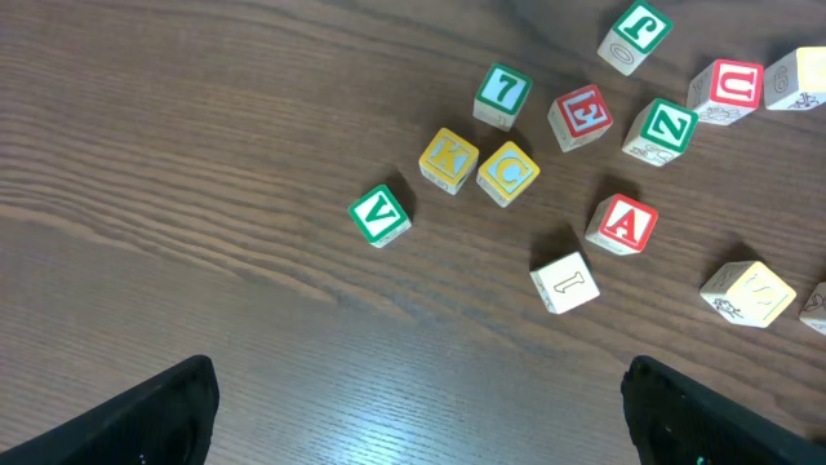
the yellow cube at 509,172, width
Tell me briefly.
The yellow cube at 509,172: about 3.4 cm.

i need the depth for the yellow cube at 509,172
Tell me briefly.
I'd say 27.3 cm.

